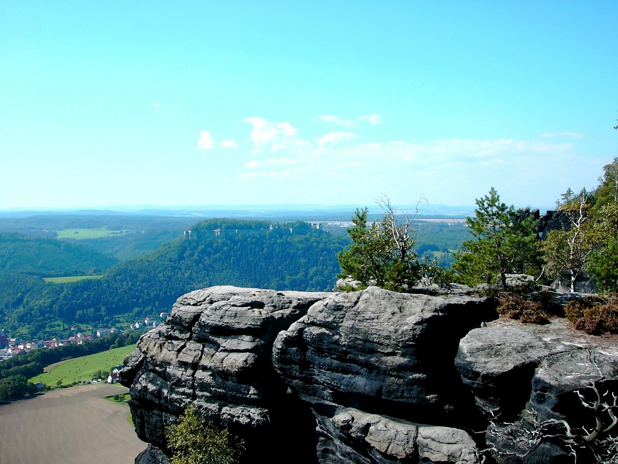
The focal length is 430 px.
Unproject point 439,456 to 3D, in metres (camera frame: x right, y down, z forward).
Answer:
(5.55, 9.54, 18.22)

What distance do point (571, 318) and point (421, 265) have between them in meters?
9.31

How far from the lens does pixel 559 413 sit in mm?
16078

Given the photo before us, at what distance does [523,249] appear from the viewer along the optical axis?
24219mm

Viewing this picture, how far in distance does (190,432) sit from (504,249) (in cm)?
2103

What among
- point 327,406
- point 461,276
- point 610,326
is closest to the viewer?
point 610,326

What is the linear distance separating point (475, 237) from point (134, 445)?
161 ft

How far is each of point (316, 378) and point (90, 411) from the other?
2203 inches

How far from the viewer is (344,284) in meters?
30.2

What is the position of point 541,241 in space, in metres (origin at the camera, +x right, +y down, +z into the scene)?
(19.59, 0.79, 36.00)

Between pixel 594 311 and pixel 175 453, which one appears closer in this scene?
pixel 594 311

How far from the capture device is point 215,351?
2619cm

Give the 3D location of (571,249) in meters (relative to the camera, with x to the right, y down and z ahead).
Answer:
(19.94, 1.30, 32.47)

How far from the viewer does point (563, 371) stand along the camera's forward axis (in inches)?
651

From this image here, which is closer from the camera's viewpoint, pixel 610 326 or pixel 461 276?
pixel 610 326

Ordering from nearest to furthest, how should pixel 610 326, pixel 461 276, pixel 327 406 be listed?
pixel 610 326 < pixel 327 406 < pixel 461 276

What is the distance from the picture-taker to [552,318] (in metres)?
21.4

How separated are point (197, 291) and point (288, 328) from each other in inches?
390

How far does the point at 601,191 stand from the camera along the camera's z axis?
2415 inches

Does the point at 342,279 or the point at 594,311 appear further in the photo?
the point at 342,279

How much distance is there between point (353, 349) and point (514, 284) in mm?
11741

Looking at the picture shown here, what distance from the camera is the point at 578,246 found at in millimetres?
31875

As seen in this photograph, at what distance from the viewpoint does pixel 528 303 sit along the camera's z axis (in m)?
22.1
